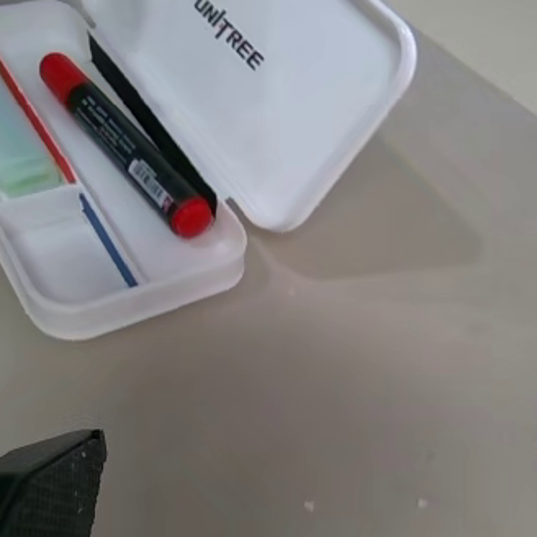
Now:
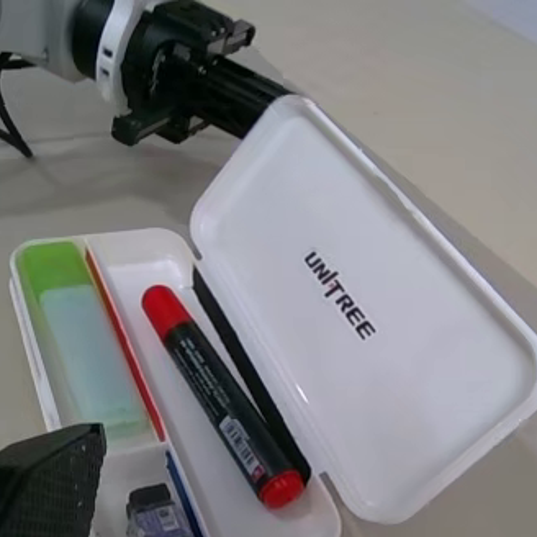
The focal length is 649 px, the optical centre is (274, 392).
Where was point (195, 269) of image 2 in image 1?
[90, 36]
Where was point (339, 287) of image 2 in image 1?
[228, 25]
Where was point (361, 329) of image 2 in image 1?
[251, 60]
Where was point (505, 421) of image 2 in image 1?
[377, 107]
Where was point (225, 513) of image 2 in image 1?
[140, 243]
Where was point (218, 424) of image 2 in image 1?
[127, 169]
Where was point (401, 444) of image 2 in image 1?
[293, 156]
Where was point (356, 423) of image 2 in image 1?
[253, 149]
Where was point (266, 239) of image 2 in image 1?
out of view
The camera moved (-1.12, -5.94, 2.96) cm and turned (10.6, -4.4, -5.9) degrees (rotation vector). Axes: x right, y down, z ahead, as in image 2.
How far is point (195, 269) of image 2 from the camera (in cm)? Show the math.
Match in image 1: (90, 36)
Lens distortion: too large to triangulate
Depth by eye: about 31.4 cm
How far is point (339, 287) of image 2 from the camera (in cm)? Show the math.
Match in image 1: (228, 25)
Lens distortion: too large to triangulate
Depth by eye: about 25.7 cm
